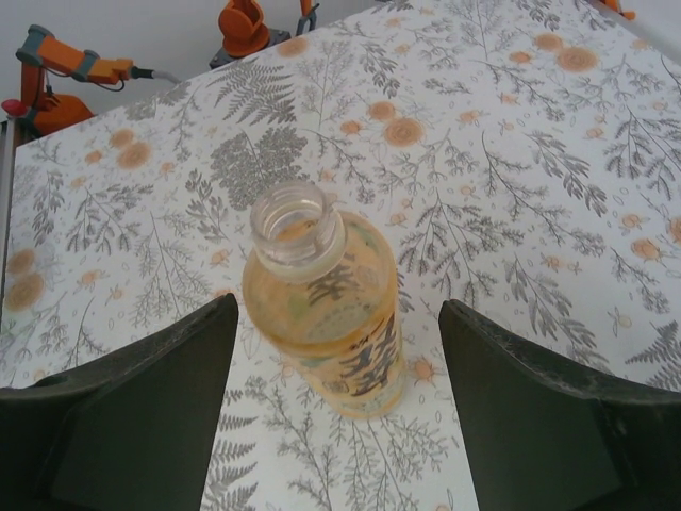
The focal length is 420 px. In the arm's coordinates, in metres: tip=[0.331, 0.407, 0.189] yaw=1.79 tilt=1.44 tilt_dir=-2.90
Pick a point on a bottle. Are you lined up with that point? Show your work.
Bottle: pixel (325, 309)
Spot straight below the gripper: (337, 307)
Gap right in the picture ≈ -0.005 m
Gap up in the picture ≈ -0.002 m
Picture right, in the arm's axes = (cos(yaw), sin(yaw)) = (cos(1.79), sin(1.79)) = (-0.217, 0.976)
Picture up, in the arm's axes = (-sin(yaw), cos(yaw)) = (-0.976, -0.217)
Move = gap right * picture right + gap up * picture up = -0.005 * (-0.217, 0.976) + (-0.002) * (-0.976, -0.217) = (0.003, -0.004) m
New position = tip + move = (0.331, 0.407) + (0.003, -0.004) = (0.334, 0.403) m
Distance to move = sqrt(0.003^2 + (-0.004)^2) = 0.005 m
Lined up (within 0.02 m)? 0.005 < 0.02, so yes
